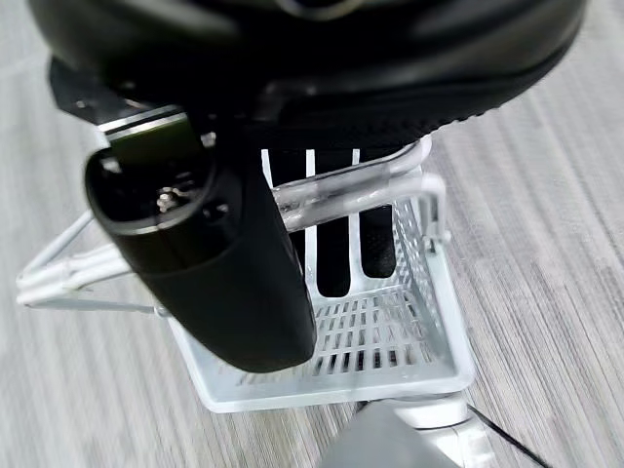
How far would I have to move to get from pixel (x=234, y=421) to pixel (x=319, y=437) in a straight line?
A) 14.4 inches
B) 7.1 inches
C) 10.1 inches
B) 7.1 inches
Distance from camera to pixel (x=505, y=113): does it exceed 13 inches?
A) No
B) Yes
B) Yes
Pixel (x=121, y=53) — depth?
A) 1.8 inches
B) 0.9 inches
A) 1.8 inches
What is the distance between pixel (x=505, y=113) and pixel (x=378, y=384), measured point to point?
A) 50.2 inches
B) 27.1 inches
B) 27.1 inches
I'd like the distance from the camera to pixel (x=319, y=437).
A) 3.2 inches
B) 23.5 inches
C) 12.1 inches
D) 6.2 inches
B) 23.5 inches
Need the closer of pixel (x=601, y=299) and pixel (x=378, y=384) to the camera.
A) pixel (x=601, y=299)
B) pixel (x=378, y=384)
B) pixel (x=378, y=384)
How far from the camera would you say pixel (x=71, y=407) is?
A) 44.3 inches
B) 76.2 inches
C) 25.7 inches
C) 25.7 inches
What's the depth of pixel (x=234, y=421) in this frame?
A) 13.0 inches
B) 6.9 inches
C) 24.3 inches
C) 24.3 inches
